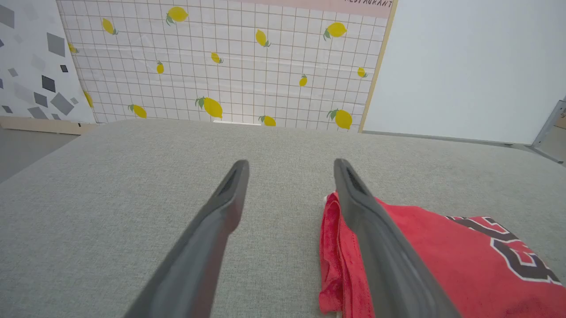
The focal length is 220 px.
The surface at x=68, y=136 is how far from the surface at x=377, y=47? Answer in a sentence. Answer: The real-world distance between the surface at x=377, y=47 and the surface at x=68, y=136 is approximately 1479mm.
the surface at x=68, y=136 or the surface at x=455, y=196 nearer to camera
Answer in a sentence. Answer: Comparing how far the surface at x=68, y=136 and the surface at x=455, y=196 are from the camera, the nearer is the surface at x=455, y=196.
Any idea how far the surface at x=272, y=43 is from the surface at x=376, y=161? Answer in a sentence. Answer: Taking depth into account, the surface at x=272, y=43 and the surface at x=376, y=161 are 669mm apart.
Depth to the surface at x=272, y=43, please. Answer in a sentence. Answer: The range from the camera to the surface at x=272, y=43 is 827mm.
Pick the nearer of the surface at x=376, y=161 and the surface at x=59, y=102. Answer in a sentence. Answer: Of the two, the surface at x=376, y=161 and the surface at x=59, y=102, the one nearest the camera is the surface at x=376, y=161.
